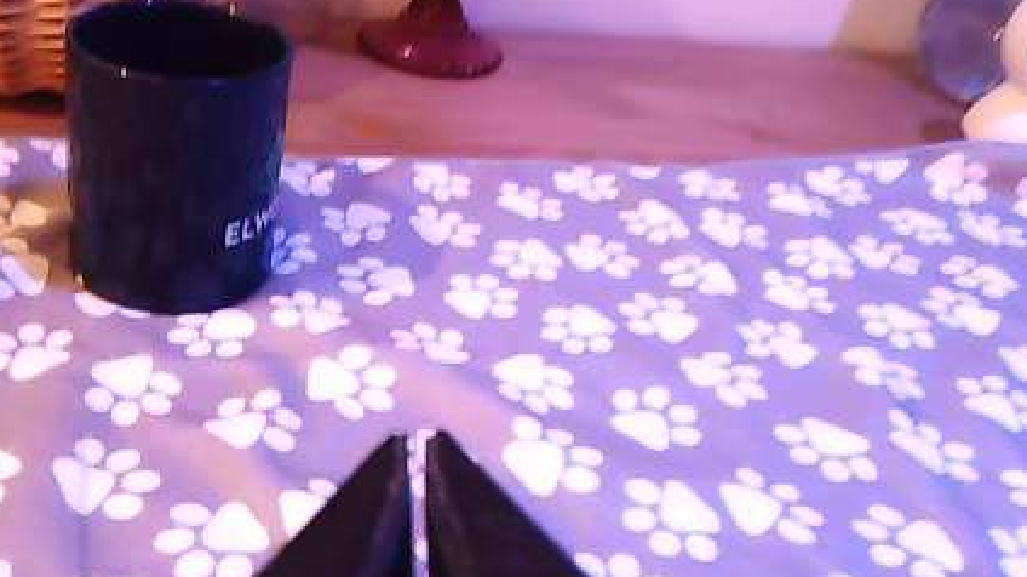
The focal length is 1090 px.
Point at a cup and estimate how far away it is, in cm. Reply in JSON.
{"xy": [178, 83], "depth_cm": 36.6}
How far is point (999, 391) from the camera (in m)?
0.43
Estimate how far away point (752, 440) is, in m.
0.39
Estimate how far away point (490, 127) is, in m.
0.60
